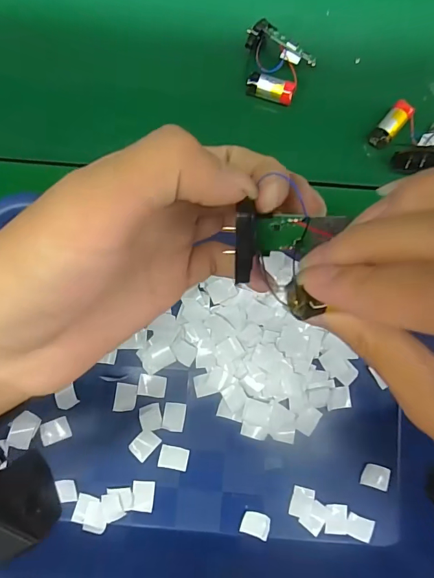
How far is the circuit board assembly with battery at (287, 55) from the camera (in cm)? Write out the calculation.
Edge pixels: (252, 26), (314, 67)
Real size: about 5.6 cm
Apparent size = sqrt((314 - 252)^2 + (67 - 26)^2) = 74 px
Focal length: about 390 px
Depth = focal length * real size / apparent size = 390 * 5.6 / 74 = 29.5 cm
